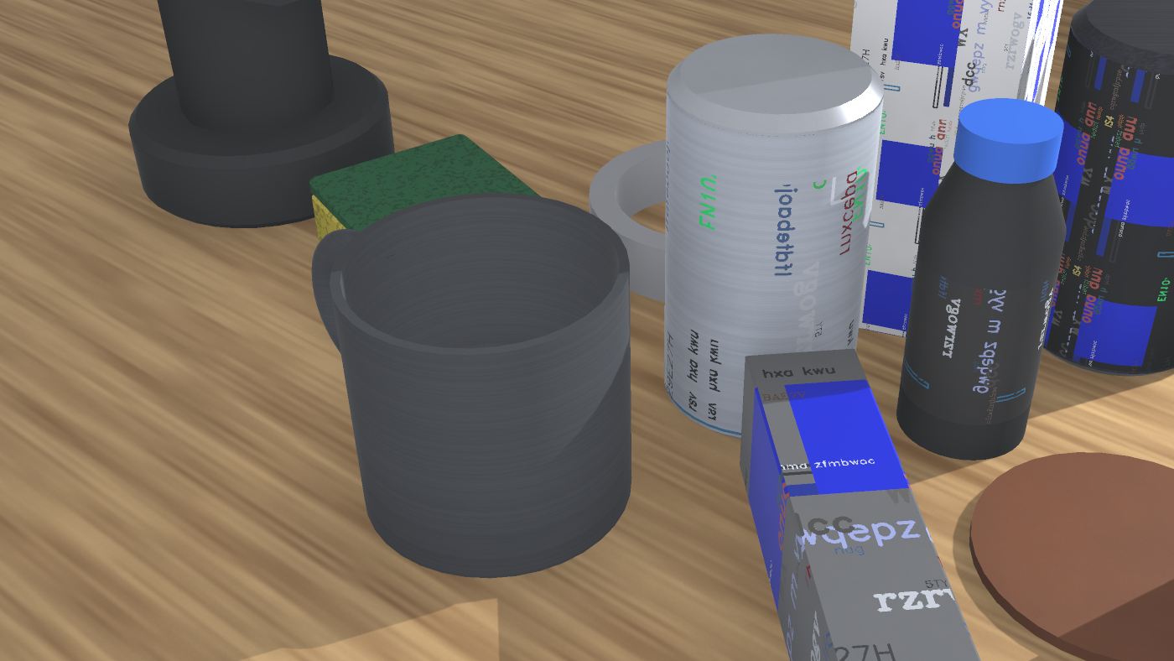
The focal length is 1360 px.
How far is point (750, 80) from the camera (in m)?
0.41
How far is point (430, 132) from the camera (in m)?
0.66
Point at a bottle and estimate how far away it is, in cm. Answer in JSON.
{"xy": [984, 283], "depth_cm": 41.1}
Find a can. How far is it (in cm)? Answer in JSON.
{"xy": [763, 210], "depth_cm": 40.5}
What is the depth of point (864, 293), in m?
0.50
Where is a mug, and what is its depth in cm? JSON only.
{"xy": [485, 417], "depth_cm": 37.6}
